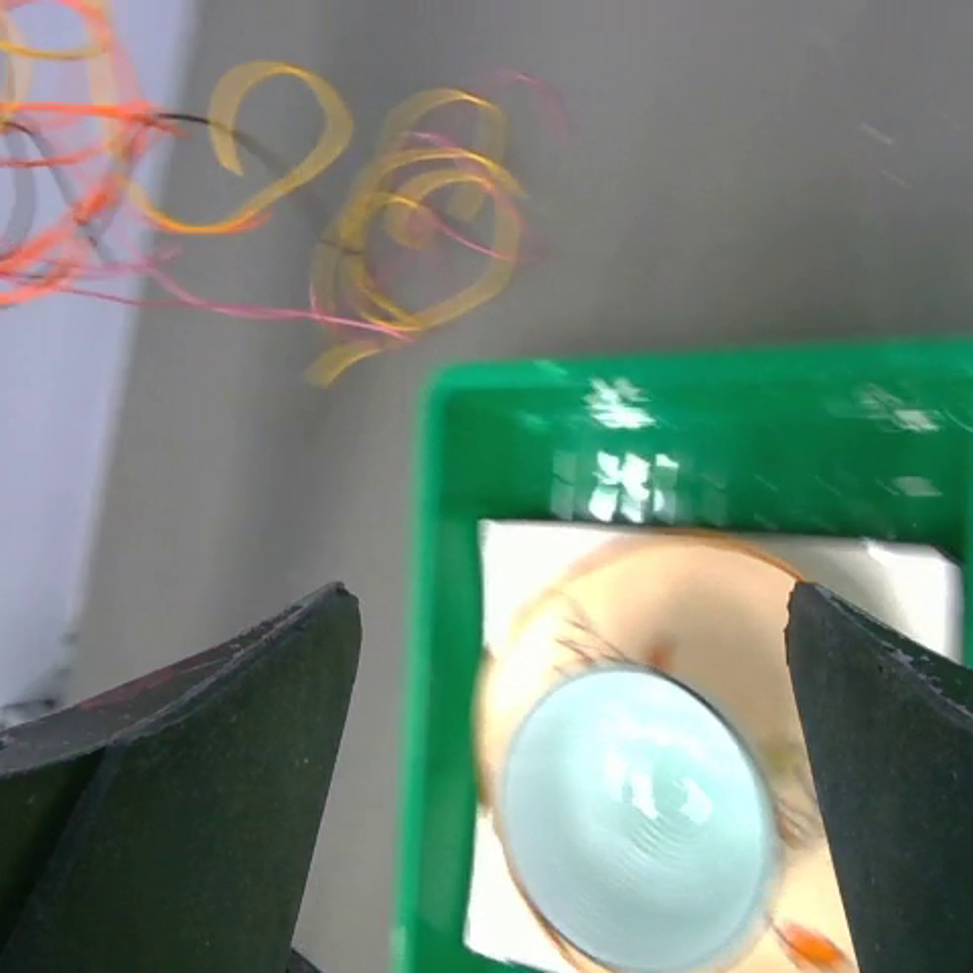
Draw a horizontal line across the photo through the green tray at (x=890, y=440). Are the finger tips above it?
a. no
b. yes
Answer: a. no
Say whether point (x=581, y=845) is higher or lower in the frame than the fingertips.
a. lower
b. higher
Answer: a. lower
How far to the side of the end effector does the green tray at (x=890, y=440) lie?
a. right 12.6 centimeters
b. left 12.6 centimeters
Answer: a. right 12.6 centimeters
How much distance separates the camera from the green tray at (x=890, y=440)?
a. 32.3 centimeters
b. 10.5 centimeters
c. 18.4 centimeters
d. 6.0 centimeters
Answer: a. 32.3 centimeters
